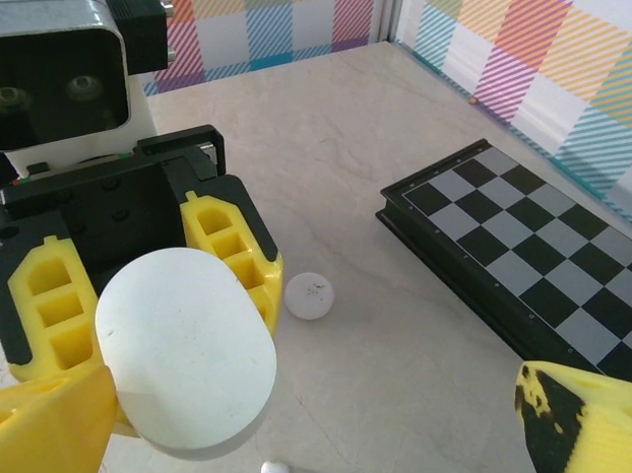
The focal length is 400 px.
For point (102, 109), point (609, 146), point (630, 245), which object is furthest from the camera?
point (609, 146)

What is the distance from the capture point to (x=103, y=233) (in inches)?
6.11

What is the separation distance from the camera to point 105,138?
148mm

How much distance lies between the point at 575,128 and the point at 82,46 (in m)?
0.617

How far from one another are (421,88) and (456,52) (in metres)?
0.094

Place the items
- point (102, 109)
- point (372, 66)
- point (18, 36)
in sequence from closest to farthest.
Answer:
point (18, 36)
point (102, 109)
point (372, 66)

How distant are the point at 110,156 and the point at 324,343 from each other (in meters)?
0.281

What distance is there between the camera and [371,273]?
0.435 meters

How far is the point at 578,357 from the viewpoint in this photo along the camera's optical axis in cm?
34.0

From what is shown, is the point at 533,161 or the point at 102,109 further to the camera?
the point at 533,161

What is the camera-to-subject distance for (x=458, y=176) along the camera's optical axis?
1.564ft

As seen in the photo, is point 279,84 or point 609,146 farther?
point 279,84

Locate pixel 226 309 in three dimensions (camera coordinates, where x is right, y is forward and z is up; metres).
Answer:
(-0.024, 0.106, -0.019)

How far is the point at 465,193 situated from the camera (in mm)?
460

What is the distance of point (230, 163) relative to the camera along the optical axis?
53.6 centimetres

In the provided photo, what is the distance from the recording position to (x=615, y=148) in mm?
509

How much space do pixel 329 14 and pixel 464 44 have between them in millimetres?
257

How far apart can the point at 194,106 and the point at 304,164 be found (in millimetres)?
217

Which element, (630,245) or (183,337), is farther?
(630,245)

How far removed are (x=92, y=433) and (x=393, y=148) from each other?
0.538 m

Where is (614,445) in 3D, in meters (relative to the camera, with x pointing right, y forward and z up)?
(0.048, 0.065, -0.034)

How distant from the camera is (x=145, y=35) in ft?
0.385

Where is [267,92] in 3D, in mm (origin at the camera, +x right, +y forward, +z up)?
(-79, 646, 234)
